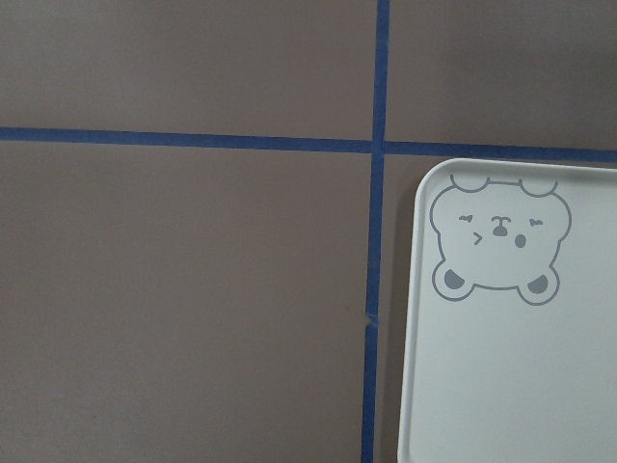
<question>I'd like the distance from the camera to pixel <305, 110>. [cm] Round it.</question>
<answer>35 centimeters</answer>
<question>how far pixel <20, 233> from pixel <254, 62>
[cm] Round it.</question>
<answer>22 centimeters</answer>
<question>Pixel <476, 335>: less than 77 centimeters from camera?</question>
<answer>yes</answer>
